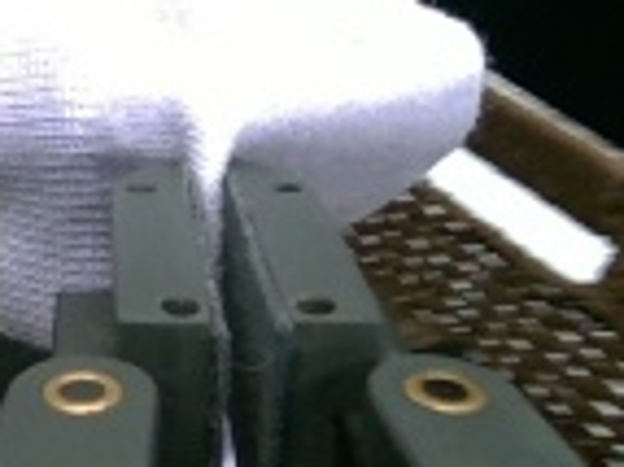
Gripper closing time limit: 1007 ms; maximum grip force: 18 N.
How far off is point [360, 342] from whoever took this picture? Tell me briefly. Maybe 3 inches.
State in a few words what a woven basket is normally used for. Holding or storing items
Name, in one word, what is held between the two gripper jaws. Fabric
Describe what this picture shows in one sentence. A grey-green robot gripper pinches a piece of white knitted fabric, with a brown woven basket with a white patch on its side behind it.
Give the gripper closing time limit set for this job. 1007 ms
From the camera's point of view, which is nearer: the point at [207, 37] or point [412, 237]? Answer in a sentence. The point at [207, 37] sits closer.
